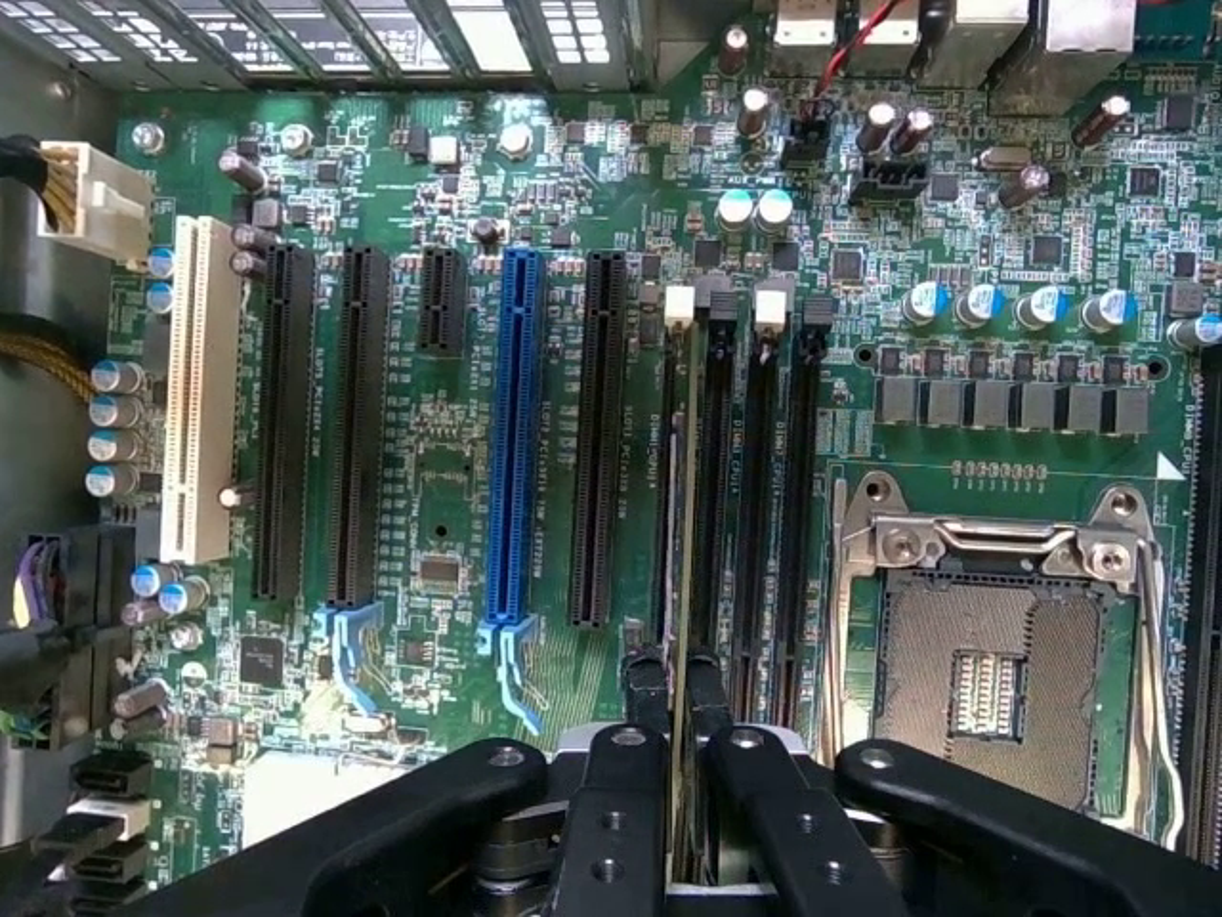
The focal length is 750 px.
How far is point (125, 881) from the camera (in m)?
0.196
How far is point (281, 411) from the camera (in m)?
0.189
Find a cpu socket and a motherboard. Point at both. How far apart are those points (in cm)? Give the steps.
Cpu socket: at (991, 671), depth ≈ 17.6 cm
Motherboard: at (440, 476), depth ≈ 19.3 cm
Offset in the image plane ≈ 14.1 cm
Depth offset = 19.3 − 17.6 = 1.7 cm
Straight-line distance = √(offset in the image plane² + depth offset²) = √(14.1² + 1.7²) = 14.2 cm
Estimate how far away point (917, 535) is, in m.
0.174
